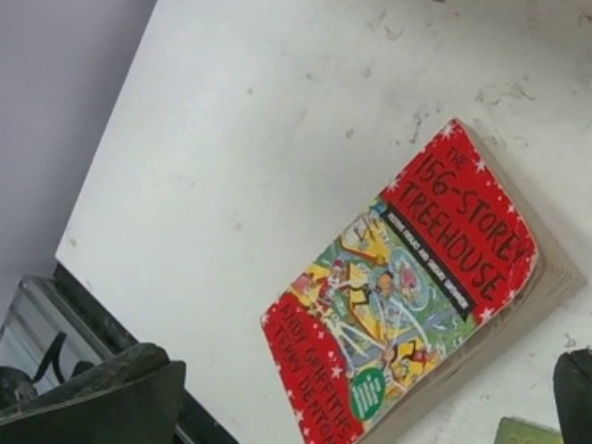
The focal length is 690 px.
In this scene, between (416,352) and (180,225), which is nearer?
(416,352)

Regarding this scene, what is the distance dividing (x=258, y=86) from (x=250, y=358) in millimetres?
232

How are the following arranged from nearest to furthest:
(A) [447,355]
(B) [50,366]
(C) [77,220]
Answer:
(A) [447,355] → (B) [50,366] → (C) [77,220]

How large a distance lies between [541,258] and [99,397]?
0.27 meters

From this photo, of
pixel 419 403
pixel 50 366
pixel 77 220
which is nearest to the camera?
pixel 419 403

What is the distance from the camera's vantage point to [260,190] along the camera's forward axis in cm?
56.9

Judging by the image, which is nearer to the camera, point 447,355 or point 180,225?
point 447,355

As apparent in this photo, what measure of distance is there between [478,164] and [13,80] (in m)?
0.55

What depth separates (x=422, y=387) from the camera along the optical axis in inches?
14.74

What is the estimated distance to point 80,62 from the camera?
0.79m

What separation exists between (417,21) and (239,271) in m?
0.23

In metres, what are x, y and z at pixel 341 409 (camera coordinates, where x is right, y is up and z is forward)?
(0.028, -0.114, 0.413)

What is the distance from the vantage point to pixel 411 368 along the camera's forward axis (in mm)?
377

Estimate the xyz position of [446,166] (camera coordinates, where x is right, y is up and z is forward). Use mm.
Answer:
(90, 33, 407)

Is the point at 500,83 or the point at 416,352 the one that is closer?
the point at 416,352

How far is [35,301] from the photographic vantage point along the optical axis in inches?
31.41

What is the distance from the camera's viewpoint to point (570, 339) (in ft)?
1.13

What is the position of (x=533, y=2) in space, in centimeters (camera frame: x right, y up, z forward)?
(14.7, 13.5, 41.9)

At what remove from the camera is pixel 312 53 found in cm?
56.4

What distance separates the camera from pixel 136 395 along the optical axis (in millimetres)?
126

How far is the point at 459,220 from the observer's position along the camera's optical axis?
0.39m

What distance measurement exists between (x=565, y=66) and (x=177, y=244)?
373 millimetres

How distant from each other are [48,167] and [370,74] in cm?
44.7
